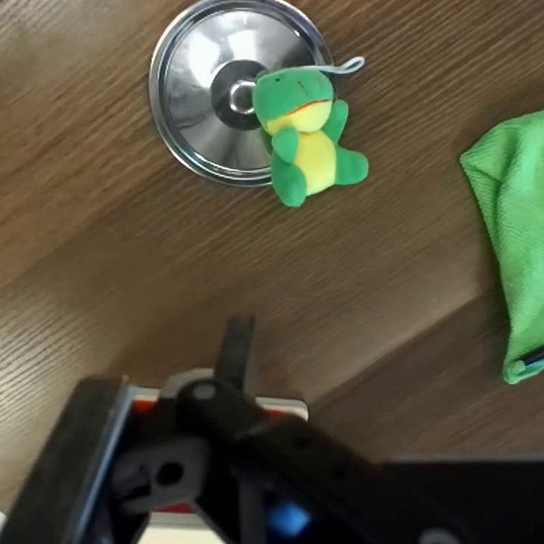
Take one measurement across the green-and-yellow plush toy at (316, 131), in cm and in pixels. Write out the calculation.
Actual span ~ 5.8 cm
Edge pixels: (306, 66), (325, 188)
Span in the image = sqrt((325 - 306)**2 + (188 - 66)**2) = 123 px
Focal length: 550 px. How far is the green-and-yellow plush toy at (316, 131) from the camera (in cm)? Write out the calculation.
Depth = focal length * actual span / span in the image = 550 * 5.8 / 123 = 25.9 cm
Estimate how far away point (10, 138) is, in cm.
28.3
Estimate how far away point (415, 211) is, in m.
0.32
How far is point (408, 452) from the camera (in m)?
0.39
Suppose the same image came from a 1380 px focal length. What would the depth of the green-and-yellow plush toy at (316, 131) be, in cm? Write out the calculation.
Depth = focal length * actual span / span in the image = 1380 * 5.8 / 123 = 65.1 cm
